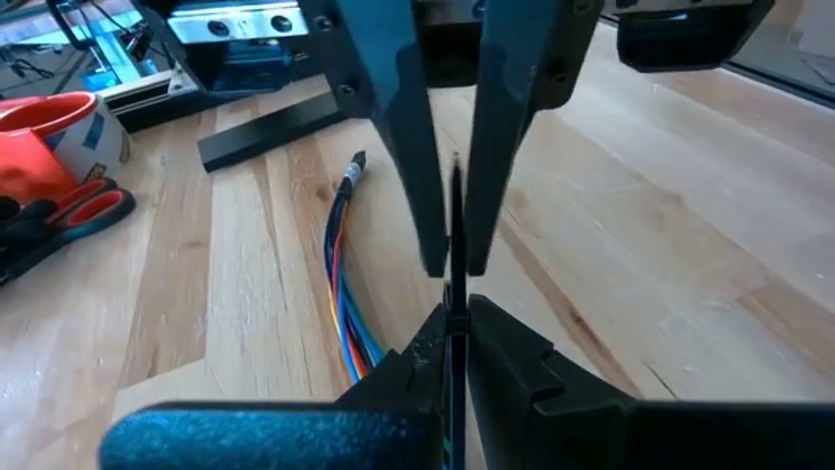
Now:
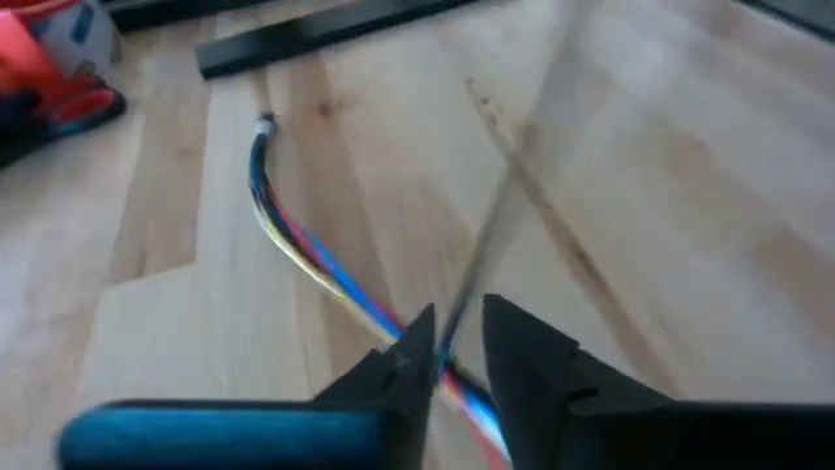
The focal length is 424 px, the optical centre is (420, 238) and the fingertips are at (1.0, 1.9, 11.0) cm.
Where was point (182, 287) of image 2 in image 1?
[195, 382]
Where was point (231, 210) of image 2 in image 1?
[238, 301]
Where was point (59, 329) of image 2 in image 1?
[74, 438]
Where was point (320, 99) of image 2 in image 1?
[317, 182]
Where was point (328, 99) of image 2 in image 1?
[324, 182]
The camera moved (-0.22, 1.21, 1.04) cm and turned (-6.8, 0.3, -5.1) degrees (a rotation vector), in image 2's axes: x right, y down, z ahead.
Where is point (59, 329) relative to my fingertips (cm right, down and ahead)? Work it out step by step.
Same point in image 1: (74, 438)
Lens distortion: small
Without the rotation = (74, 438) rotated by (6.8, -0.3, 5.1) degrees = (72, 350)
Shift in y = 350 - 329 = 21 px
Pixels from centre = 350 - 238 = 112 px
Depth = (focal length · move down - pixels from centre · move ahead) / shift = (424 · 1.21 - 112 · 1.04) / 21 = (513.04 - 116.48) / 21 = 396.56 / 21 = 18.9 cm
Right of the camera ≈ -16.3 cm
Down from the camera ≈ 4.1 cm
Offset = (right, down, depth) - fingertips = (-16.3, 4.1, 18.9) - (1.0, 1.9, 11.0) = (-17.3, 2.2, 7.9) cm
Would the fingertips close on that exact spot? no
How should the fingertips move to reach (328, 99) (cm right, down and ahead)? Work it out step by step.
Same point in image 1: (324, 182)
Lens distortion: small
Without the rotation = (324, 182) rotated by (6.8, -0.3, 5.1) degrees = (327, 121)
Shift in y = 121 - 99 = 22 px
Pixels from centre = 121 - 238 = -117 px
Depth = (focal length · move down - pixels from centre · move ahead) / shift = (424 · 1.21 - (-117) · 1.04) / 22 = (513.04 - (-121.68)) / 22 = 634.72 / 22 = 28.9 cm
Right of the camera = (x - centre x) · depth / focal length = (328 - 420) · 28.9 / 424 = -6.3 cm
Down from the camera = (y - centre y) · depth / focal length = (99 - 238) · 28.9 / 424 = -9.5 cm
Offset = (right, down, depth) - fingertips = (-6.3, -9.5, 28.9) - (1.0, 1.9, 11.0) = (-7.3, -11.4, 17.9) cm
Would the fingertips close on that exact spot? no
